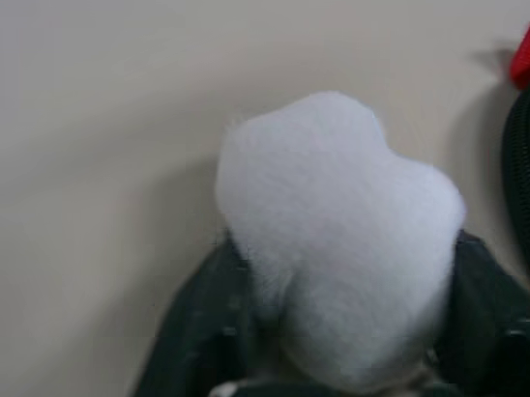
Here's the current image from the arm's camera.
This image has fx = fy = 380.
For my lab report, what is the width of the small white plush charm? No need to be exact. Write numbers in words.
two inches

